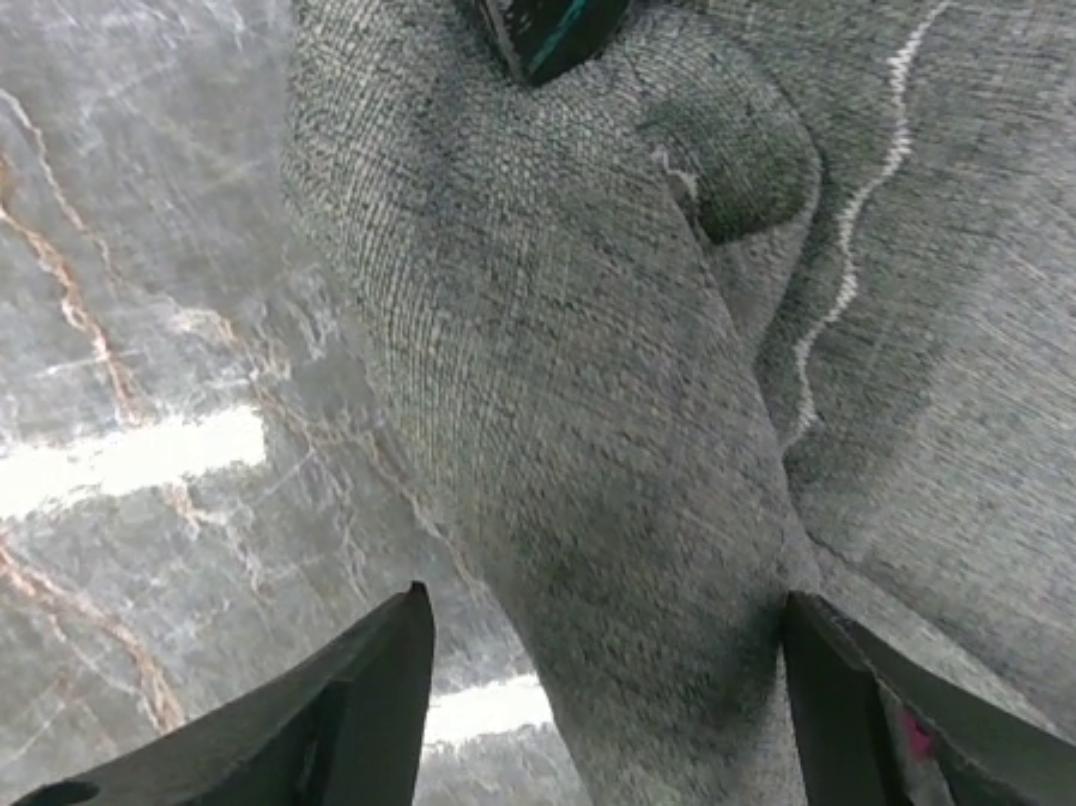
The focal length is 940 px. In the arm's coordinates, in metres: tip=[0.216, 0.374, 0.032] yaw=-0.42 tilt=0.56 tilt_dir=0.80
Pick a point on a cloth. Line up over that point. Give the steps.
Cloth: at (928, 286)
Going straight down, the gripper lands at: (606, 617)
Error right in the image: about 0.061 m
Error up in the image: about 0.048 m
Image right, in the arm's axes = (cos(yaw), sin(yaw)) = (cos(-0.42), sin(-0.42)) = (0.913, -0.408)
Image up, in the arm's axes = (-sin(yaw), cos(yaw)) = (0.408, 0.913)
Move = error right * image right + error up * image up = 0.061 * (0.913, -0.408) + 0.048 * (0.408, 0.913) = (0.075, 0.019) m
Target = tip + move = (0.216, 0.374) + (0.075, 0.019) = (0.291, 0.393) m
Distance to move = sqrt(0.075^2 + 0.019^2) = 0.077 m
Already lined up (within 0.02 m)? 0.077 >= 0.02, so no
